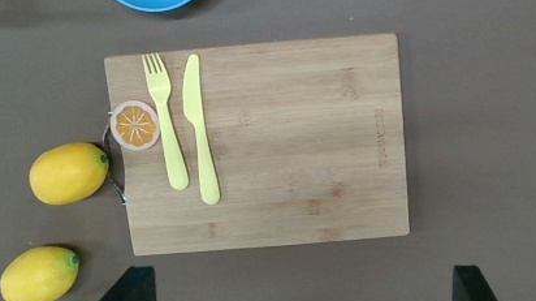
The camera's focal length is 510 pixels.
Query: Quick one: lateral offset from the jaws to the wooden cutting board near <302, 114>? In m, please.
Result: left: 0.030
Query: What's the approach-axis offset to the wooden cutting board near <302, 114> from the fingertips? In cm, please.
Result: 41.1
